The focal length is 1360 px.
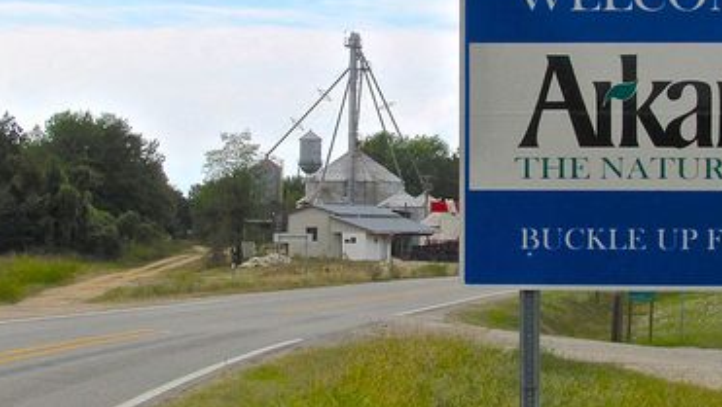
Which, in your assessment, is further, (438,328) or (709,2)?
(438,328)

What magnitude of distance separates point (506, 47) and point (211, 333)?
20992 mm

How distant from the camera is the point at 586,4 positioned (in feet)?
13.7

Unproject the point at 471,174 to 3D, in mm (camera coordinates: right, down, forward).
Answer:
(344, -90, 4200)

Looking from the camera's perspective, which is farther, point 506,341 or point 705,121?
point 506,341

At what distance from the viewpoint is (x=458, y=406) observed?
9.80 metres

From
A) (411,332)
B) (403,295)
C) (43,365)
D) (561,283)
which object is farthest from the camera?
(403,295)

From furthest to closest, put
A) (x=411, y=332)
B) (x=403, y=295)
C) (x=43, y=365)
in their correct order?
1. (x=403, y=295)
2. (x=411, y=332)
3. (x=43, y=365)

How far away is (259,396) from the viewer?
13118mm

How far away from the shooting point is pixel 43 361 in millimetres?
17804

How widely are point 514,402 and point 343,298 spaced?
32336 mm

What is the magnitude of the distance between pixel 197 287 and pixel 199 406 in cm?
3513

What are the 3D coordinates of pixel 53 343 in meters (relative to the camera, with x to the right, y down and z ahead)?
(-4.66, 2.12, 20.96)

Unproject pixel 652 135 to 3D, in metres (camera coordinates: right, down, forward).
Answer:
(0.92, -0.21, 4.24)

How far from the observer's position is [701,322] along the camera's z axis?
47120mm

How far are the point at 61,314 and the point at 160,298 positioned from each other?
33.4 ft

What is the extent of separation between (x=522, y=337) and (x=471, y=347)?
14.0 meters

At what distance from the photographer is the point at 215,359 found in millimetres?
18931

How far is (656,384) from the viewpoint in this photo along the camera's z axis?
50.0 feet

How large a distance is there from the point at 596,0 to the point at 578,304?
153 feet

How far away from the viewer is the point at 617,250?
4.22 m

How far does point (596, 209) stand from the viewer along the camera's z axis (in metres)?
4.22
